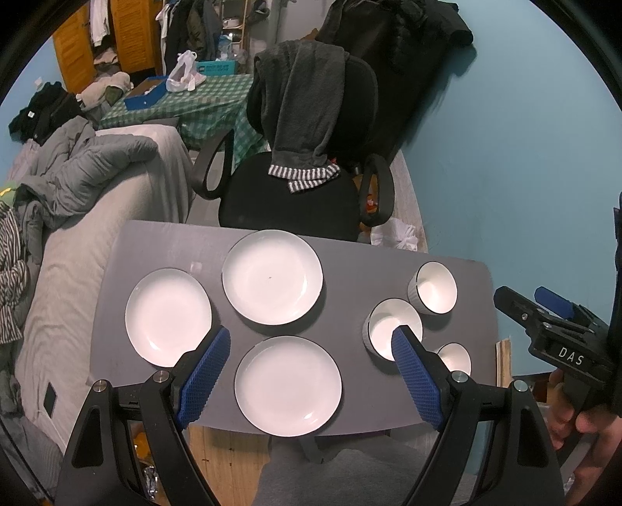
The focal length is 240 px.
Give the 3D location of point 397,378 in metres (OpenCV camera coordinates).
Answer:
(0.162, 0.215, 0.384)

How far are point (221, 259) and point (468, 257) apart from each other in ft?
2.215

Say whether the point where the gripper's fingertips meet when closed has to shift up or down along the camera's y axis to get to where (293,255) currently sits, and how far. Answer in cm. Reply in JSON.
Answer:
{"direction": "up", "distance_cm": 4.6}

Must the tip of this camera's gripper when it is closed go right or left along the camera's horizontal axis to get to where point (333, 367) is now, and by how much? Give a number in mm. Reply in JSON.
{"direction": "right", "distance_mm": 36}

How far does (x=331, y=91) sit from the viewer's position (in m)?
0.605

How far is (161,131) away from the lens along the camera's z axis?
82.3cm

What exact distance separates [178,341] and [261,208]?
1.588 feet

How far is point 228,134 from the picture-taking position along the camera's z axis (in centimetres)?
64.8

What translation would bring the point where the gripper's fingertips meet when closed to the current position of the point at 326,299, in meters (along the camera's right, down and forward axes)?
(0.029, 0.030, 0.290)

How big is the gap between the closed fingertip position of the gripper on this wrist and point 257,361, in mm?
257

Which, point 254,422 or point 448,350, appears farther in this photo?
point 448,350

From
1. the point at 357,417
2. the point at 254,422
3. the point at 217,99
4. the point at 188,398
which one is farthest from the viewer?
the point at 217,99

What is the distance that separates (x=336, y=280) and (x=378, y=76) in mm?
823

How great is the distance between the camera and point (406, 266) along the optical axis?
18.73 inches

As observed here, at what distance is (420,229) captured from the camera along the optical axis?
0.894m

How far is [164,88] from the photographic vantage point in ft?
3.281

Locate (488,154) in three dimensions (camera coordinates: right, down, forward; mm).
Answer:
(517, -313, 495)

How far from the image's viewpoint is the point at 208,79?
1150mm

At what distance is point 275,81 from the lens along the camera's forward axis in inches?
22.55

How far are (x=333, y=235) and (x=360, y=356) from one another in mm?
412

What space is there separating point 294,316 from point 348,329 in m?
0.103

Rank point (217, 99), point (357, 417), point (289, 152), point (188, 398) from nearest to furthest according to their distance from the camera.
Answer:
point (188, 398) → point (357, 417) → point (289, 152) → point (217, 99)

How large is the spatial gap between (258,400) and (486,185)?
0.760 meters

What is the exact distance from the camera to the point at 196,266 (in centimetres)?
40.2

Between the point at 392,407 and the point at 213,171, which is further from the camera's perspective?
the point at 213,171

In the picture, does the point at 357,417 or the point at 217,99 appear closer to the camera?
the point at 357,417

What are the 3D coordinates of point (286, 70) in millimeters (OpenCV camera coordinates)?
(-72, -579, 549)
